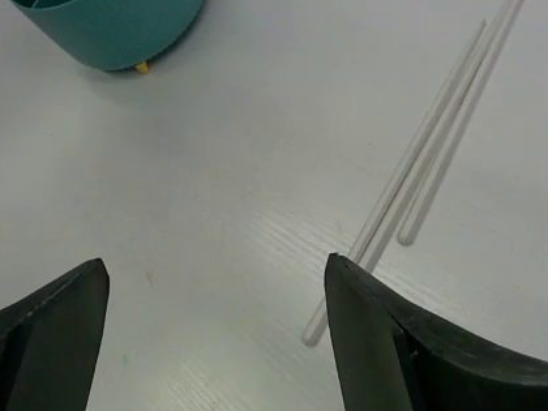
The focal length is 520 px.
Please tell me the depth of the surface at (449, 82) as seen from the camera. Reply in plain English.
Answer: In camera coordinates, the surface at (449, 82) has a depth of 329 millimetres.
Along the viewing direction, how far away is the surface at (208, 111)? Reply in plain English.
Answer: The surface at (208, 111) has a depth from the camera of 386 millimetres.
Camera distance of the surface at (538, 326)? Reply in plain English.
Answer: Seen from the camera, the surface at (538, 326) lies at a depth of 264 millimetres.
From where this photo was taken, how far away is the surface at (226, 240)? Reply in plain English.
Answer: The camera is separated from the surface at (226, 240) by 338 millimetres.
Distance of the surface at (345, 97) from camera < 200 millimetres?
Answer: No
